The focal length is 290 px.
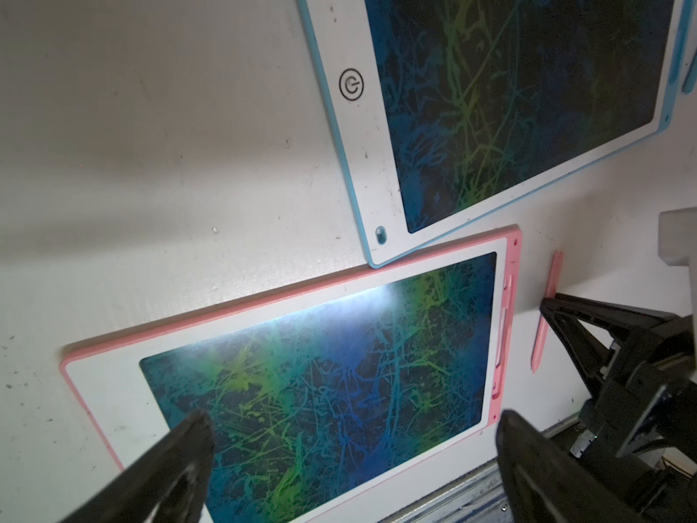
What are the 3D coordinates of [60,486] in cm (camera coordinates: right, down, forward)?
(-15.4, 11.3, 16.0)

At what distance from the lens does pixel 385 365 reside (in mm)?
216

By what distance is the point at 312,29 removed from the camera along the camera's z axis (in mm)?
135

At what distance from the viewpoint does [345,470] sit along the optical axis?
237 millimetres

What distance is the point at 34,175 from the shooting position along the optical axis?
11.8 cm

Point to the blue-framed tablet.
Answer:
(345, 150)

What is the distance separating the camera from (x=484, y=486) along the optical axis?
33.6 cm

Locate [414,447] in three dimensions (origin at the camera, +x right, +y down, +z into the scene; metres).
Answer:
(0.060, 0.156, 0.261)

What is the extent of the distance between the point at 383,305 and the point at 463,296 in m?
0.070

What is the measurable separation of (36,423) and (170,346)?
6.8cm

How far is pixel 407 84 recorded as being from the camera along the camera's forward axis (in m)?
0.157

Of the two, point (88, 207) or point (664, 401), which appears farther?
point (664, 401)

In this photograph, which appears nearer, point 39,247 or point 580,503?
point 580,503

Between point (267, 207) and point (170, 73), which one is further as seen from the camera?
point (267, 207)

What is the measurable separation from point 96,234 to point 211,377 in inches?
3.50

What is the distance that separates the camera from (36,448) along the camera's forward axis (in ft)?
0.491

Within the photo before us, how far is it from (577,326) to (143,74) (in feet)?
1.101

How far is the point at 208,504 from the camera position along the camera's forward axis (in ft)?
0.649
